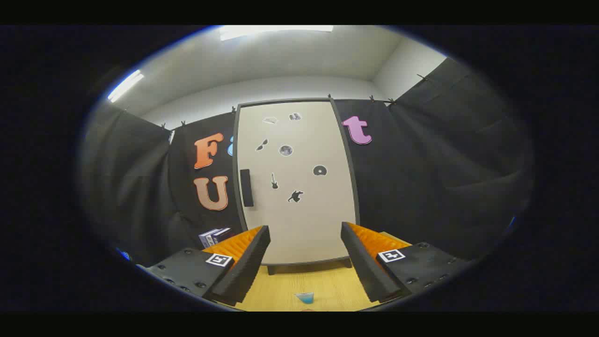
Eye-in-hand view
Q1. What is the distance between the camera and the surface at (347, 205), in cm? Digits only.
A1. 47.3

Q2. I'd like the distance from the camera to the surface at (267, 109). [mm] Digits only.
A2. 539

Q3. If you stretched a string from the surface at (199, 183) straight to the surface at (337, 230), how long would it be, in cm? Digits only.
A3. 103.0

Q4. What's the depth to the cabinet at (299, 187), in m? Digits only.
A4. 0.485

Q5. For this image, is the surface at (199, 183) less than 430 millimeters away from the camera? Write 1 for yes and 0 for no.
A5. 0

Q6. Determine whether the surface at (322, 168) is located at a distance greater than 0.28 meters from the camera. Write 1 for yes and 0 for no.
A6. 1

